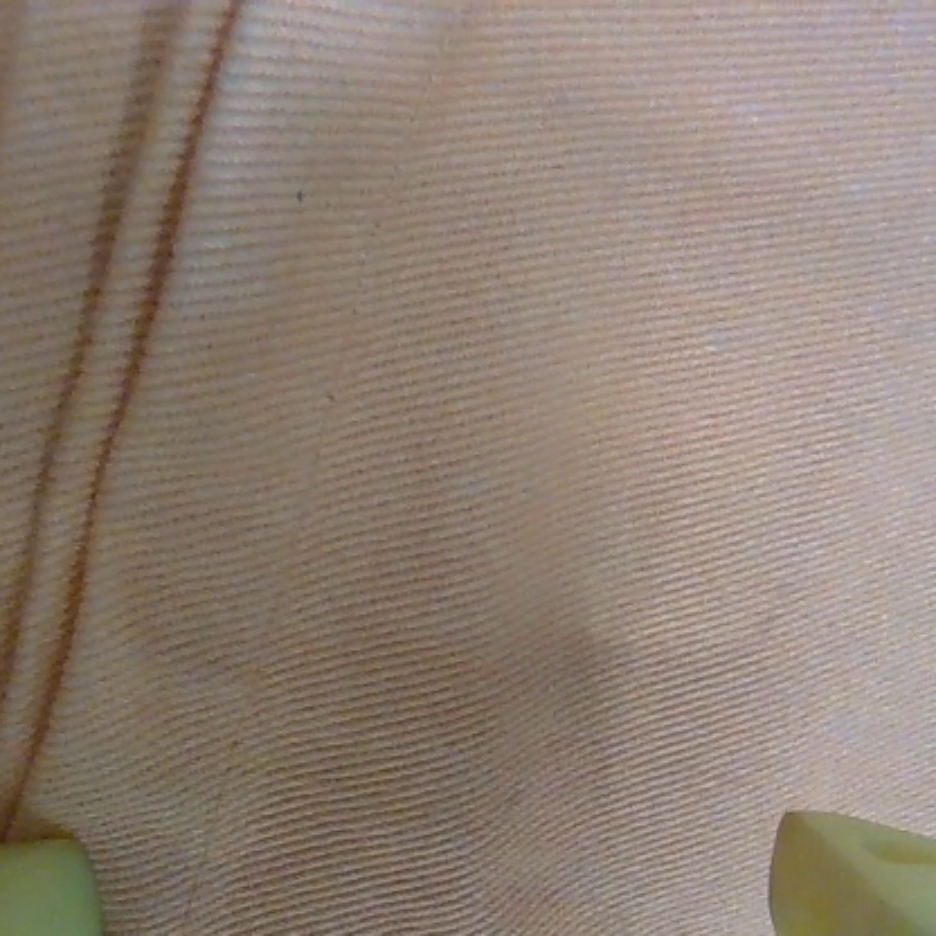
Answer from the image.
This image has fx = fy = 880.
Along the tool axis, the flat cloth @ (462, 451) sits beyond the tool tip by 3.3 cm.
